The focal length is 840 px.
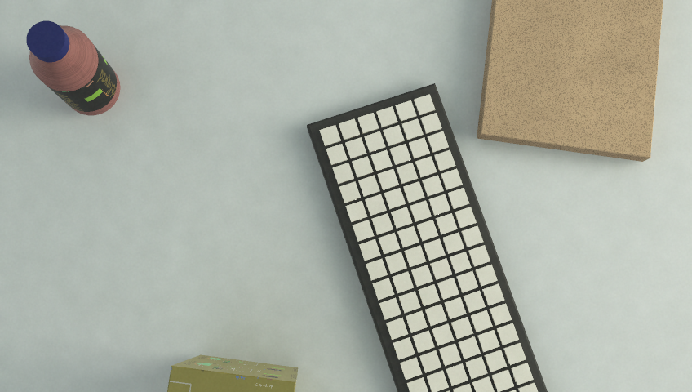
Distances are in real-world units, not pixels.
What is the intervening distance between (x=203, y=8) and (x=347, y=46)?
0.145m

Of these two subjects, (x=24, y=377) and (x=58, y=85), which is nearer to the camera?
(x=58, y=85)

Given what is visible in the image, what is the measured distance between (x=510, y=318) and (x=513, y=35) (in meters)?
0.269

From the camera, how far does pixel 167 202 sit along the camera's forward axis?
2.603 ft

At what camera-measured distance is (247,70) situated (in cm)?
81.5

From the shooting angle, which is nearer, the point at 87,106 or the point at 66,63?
the point at 66,63

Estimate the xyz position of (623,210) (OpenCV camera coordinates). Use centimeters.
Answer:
(26.8, 1.4, 81.3)

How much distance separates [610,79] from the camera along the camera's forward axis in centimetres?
80.9

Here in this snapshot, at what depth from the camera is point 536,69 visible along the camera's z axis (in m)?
0.807

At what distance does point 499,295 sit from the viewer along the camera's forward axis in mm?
779

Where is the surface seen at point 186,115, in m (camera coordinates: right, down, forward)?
(-0.153, -0.077, 0.806)

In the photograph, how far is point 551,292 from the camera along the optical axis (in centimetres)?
79.8

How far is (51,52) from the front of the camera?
66.1cm

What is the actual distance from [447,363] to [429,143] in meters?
0.205

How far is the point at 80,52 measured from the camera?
69.1cm

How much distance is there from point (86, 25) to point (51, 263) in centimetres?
23.0

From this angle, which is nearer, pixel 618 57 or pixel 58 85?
pixel 58 85
